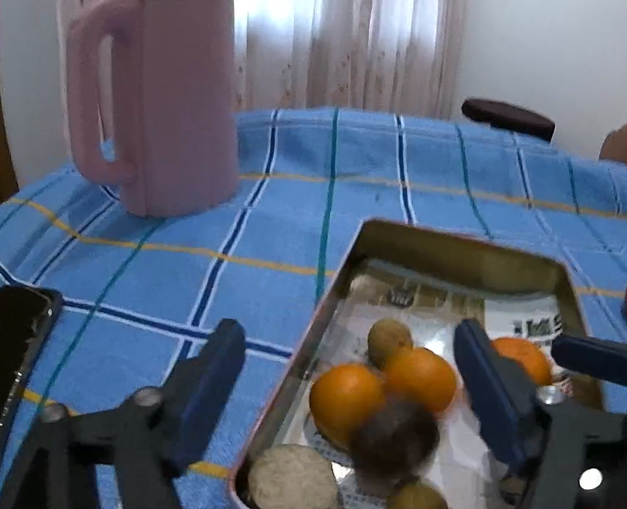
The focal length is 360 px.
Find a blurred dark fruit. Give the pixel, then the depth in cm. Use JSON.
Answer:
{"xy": [395, 437], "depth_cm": 11.6}

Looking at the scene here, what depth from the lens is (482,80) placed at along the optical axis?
6.981 feet

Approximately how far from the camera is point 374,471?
0.118 metres

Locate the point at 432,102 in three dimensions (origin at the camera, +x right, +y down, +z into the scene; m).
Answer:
(0.751, -0.972, 2.049)

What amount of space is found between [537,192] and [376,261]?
0.260m

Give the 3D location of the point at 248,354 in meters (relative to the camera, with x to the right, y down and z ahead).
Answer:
(-0.038, 0.058, 0.199)

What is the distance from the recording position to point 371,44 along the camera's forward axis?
1383mm

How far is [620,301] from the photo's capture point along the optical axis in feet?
0.746

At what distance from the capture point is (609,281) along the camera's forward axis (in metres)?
0.251

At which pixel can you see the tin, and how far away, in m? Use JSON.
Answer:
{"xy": [294, 359], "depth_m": 0.142}

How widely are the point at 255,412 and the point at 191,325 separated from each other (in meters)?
0.073

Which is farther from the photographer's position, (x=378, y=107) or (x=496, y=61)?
(x=496, y=61)

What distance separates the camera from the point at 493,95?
2136 mm

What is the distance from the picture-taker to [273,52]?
1077 mm

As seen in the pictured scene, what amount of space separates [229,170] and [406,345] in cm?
25.3

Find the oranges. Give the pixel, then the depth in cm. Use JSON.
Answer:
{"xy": [347, 402], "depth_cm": 14.2}

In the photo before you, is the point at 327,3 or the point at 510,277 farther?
the point at 327,3

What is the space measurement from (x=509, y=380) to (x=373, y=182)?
0.322 metres

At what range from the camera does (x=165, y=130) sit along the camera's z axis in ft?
0.928

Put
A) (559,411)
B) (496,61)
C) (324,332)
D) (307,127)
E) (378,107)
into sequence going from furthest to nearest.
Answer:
(496,61) > (378,107) > (307,127) > (324,332) > (559,411)
